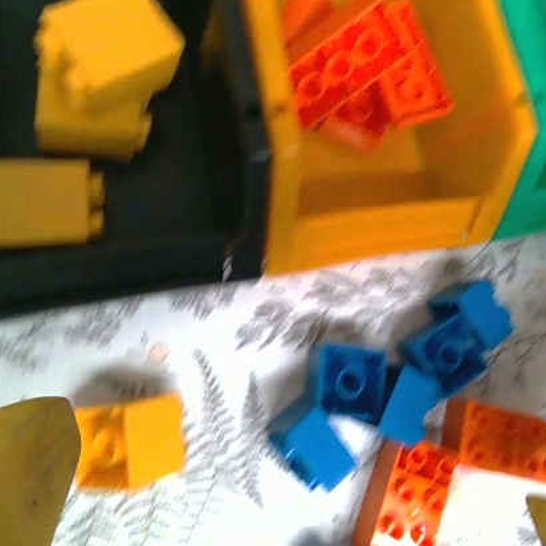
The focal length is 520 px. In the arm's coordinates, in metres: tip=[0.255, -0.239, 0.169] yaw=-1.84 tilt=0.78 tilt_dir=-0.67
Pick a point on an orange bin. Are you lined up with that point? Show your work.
Orange bin: pixel (386, 229)
Where the gripper would land if lowered straight down: (209, 387)
Error right in the image ≈ 0.070 m
Error up in the image ≈ 0.068 m
Image right, in the arm's axes = (cos(yaw), sin(yaw)) = (cos(-1.84), sin(-1.84)) = (-0.266, -0.964)
Image up, in the arm's axes = (-sin(yaw), cos(yaw)) = (0.964, -0.266)
Move = error right * image right + error up * image up = 0.070 * (-0.266, -0.964) + 0.068 * (0.964, -0.266) = (0.047, -0.086) m
Goal = tip + move = (0.255, -0.239) + (0.047, -0.086) = (0.302, -0.325) m
Length of the move = sqrt(0.047^2 + (-0.086)^2) = 0.098 m
Lined up (within 0.02 m)? 0.098 >= 0.02, so no
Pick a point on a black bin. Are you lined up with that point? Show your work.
Black bin: pixel (96, 272)
Where the gripper would land if lowered straight down: (209, 387)
Error right in the image ≈ -0.050 m
Error up in the image ≈ 0.043 m
Image right, in the arm's axes = (cos(yaw), sin(yaw)) = (cos(-1.84), sin(-1.84)) = (-0.266, -0.964)
Image up, in the arm's axes = (-sin(yaw), cos(yaw)) = (0.964, -0.266)
Move = error right * image right + error up * image up = -0.050 * (-0.266, -0.964) + 0.043 * (0.964, -0.266) = (0.055, 0.037) m
Goal = tip + move = (0.255, -0.239) + (0.055, 0.037) = (0.310, -0.202) m
Length of the move = sqrt(0.055^2 + 0.037^2) = 0.066 m
Lined up (within 0.02 m)? 0.066 >= 0.02, so no
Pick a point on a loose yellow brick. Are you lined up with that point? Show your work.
Loose yellow brick: pixel (131, 439)
Where the gripper would land if lowered straight down: (209, 387)
Error right in the image ≈ -0.033 m
Error up in the image ≈ -0.017 m
Image right, in the arm's axes = (cos(yaw), sin(yaw)) = (cos(-1.84), sin(-1.84)) = (-0.266, -0.964)
Image up, in the arm's axes = (-sin(yaw), cos(yaw)) = (0.964, -0.266)
Move = error right * image right + error up * image up = -0.033 * (-0.266, -0.964) + (-0.017) * (0.964, -0.266) = (-0.008, 0.036) m
Goal = tip + move = (0.255, -0.239) + (-0.008, 0.036) = (0.247, -0.203) m
Length of the move = sqrt((-0.008)^2 + 0.036^2) = 0.037 m
Lined up (within 0.02 m)? 0.037 >= 0.02, so no
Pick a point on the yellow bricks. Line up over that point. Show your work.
Yellow bricks: pixel (109, 43)
Where the gripper would land if lowered straight down: (209, 387)
Error right in the image ≈ -0.051 m
Error up in the image ≈ 0.122 m
Image right, in the arm's axes = (cos(yaw), sin(yaw)) = (cos(-1.84), sin(-1.84)) = (-0.266, -0.964)
Image up, in the arm's axes = (-sin(yaw), cos(yaw)) = (0.964, -0.266)
Move = error right * image right + error up * image up = -0.051 * (-0.266, -0.964) + 0.122 * (0.964, -0.266) = (0.131, 0.017) m
Goal = tip + move = (0.255, -0.239) + (0.131, 0.017) = (0.386, -0.222) m
Length of the move = sqrt(0.131^2 + 0.017^2) = 0.132 m
Lined up before the move (within 0.02 m)? 0.132 >= 0.02, so no
